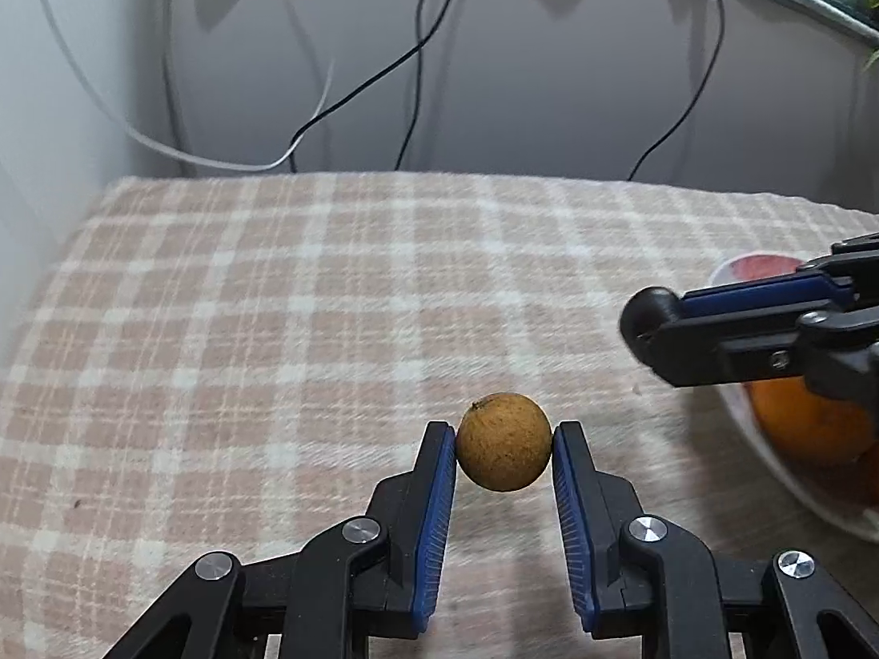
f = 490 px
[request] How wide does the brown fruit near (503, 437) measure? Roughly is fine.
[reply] About 2 centimetres
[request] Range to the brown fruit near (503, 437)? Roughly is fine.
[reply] About 11 centimetres
